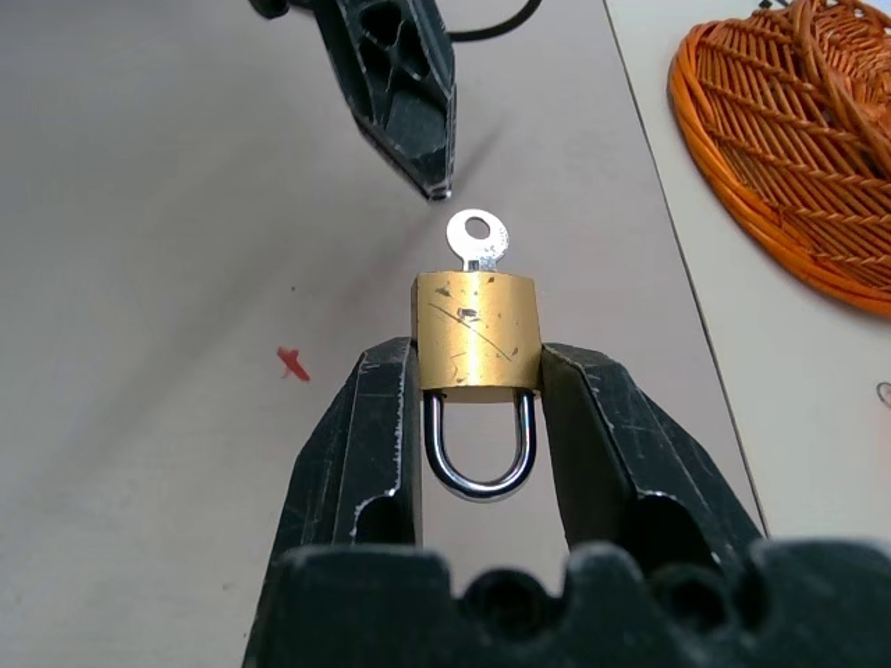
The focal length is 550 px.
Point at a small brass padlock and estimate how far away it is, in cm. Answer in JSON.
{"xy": [475, 316], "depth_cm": 10.4}
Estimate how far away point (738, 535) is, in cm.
6.3
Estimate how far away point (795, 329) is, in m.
0.331
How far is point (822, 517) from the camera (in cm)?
27.1
